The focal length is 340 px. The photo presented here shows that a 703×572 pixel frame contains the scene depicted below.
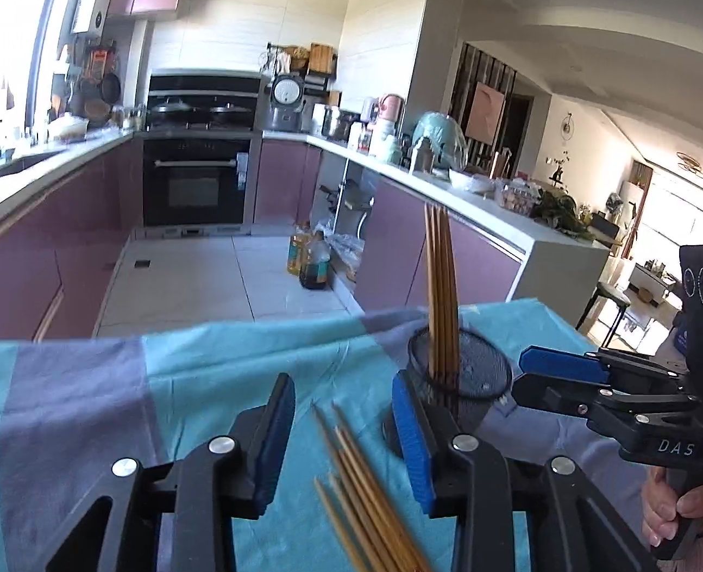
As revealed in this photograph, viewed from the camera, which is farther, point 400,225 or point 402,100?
point 402,100

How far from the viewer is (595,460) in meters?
0.243

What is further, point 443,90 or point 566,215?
point 443,90

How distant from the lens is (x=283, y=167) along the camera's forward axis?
2213 mm

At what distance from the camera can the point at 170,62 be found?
73.08 inches

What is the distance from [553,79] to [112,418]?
4.706 meters

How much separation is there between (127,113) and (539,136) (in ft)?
15.072

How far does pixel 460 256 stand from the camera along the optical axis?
38.19 inches

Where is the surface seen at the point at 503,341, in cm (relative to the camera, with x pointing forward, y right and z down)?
(42.5, 21.1, 7.6)

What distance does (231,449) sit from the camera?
0.072m

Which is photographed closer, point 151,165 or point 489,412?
point 489,412

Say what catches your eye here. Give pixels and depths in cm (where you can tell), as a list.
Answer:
- cloth-covered counter [67, 407]: 18.7 cm
- black mesh holder [479, 374]
- cloth [303, 542]: 16.1 cm

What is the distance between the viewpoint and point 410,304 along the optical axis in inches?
48.96

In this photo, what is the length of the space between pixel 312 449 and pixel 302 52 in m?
2.836

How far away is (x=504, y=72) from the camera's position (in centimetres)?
313.4

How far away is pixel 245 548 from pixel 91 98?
273.8cm

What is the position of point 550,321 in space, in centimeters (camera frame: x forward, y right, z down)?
(50.6, 34.5, 5.8)

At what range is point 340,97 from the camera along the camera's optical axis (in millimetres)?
2368
